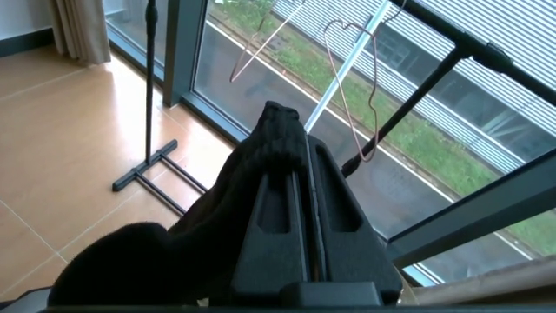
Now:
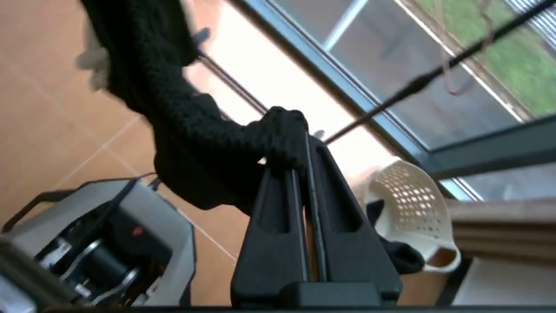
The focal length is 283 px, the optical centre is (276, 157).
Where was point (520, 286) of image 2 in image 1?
out of view
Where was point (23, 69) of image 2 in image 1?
out of view
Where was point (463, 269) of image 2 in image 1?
out of view
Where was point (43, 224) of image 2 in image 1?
out of view
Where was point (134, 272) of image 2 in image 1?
out of view
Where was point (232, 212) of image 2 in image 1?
hidden
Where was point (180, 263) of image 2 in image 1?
out of view
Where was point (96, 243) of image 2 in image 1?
out of view
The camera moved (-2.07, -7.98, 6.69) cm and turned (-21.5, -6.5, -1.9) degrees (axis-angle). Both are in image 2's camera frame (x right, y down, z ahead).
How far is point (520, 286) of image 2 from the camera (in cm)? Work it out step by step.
Same point in image 1: out of view, so can't triangulate
Depth ≈ 119.5 cm
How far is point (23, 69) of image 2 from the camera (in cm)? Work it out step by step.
Same point in image 1: out of view, so can't triangulate
Depth ≈ 111.3 cm
